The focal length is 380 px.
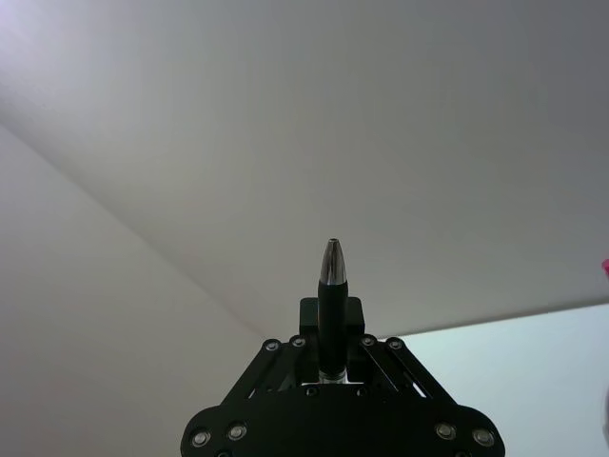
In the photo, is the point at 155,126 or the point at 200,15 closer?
the point at 200,15

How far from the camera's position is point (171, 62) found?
15.96 inches

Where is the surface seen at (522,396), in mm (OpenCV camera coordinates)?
(197, 153, 338)

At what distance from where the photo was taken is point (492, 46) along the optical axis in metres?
0.239

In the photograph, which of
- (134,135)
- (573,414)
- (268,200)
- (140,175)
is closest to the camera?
(573,414)

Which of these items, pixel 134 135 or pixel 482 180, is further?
pixel 134 135

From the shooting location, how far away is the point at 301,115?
14.39 inches

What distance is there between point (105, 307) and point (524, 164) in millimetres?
763

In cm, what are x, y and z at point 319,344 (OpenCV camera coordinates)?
(0.5, 4.6, 15.0)

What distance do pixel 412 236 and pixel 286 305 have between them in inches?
14.94

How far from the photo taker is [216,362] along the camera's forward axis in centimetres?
82.1

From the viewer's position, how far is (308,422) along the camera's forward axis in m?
0.107

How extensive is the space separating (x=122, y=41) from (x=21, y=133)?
0.522 meters

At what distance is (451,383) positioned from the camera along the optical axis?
0.420 m

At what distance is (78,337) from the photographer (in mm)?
704

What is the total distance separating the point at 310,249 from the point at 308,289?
11.8 centimetres

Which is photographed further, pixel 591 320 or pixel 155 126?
pixel 155 126

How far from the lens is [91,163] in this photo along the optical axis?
27.78 inches

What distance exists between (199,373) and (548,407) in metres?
0.666

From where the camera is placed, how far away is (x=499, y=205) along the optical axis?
32.3 cm

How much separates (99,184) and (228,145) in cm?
45.1

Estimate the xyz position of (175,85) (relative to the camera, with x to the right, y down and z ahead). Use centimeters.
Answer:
(-15.1, -16.6, 43.0)

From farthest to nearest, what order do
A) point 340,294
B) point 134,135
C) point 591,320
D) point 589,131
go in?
point 134,135 > point 591,320 > point 589,131 > point 340,294
